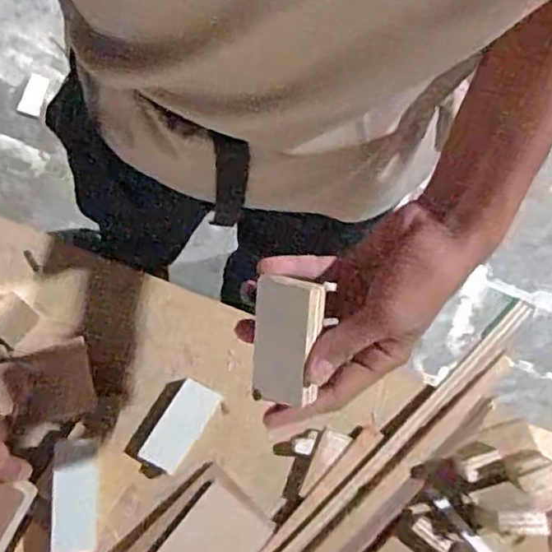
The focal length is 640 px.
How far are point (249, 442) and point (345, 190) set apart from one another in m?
0.257

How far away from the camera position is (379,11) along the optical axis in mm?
288

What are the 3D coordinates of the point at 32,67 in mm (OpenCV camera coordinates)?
(-591, -505, 1476)

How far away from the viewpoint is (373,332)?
0.374 metres

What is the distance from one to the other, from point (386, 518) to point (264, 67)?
16.35 inches

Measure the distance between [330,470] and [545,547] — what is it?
0.645ft

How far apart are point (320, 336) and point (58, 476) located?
11.80 inches

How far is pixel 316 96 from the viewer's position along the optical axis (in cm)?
35.8

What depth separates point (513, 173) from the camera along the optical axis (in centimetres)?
37.4

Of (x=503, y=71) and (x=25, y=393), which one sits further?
(x=25, y=393)

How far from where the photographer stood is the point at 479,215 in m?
0.374

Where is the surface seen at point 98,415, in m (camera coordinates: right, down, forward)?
(-0.166, 0.128, 0.582)

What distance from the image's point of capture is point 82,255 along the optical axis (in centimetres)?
63.1

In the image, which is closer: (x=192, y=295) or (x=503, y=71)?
(x=503, y=71)

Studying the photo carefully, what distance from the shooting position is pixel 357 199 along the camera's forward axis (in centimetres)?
52.1

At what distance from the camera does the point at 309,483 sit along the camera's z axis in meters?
0.587

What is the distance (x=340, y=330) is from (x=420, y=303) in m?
0.048

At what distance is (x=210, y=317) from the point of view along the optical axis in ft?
2.006

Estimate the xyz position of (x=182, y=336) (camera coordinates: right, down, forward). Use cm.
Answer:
(-9.2, 5.6, 60.8)

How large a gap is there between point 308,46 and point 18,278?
42.8cm
